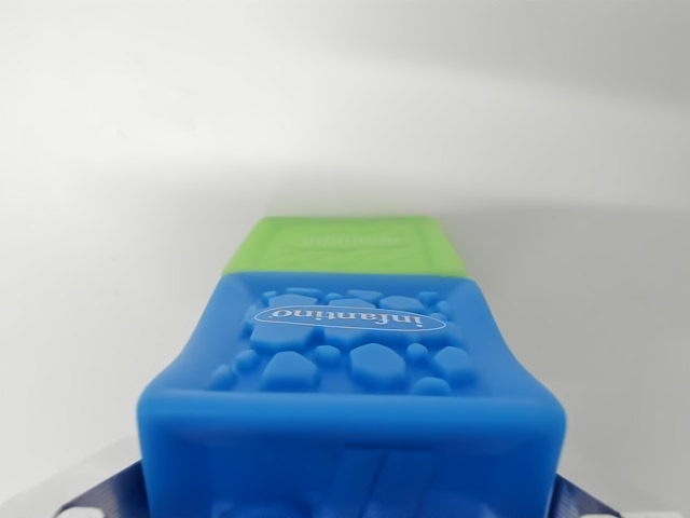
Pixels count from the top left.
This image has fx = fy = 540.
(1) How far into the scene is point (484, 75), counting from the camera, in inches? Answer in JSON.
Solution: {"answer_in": 6.1}
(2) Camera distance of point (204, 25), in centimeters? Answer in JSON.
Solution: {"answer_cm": 15.1}
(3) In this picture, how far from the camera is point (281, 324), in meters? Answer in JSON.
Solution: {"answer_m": 0.084}
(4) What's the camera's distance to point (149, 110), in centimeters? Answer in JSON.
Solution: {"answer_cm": 15.7}
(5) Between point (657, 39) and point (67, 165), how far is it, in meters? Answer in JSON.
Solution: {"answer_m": 0.171}
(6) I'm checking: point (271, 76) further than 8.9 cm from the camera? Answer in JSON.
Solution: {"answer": true}
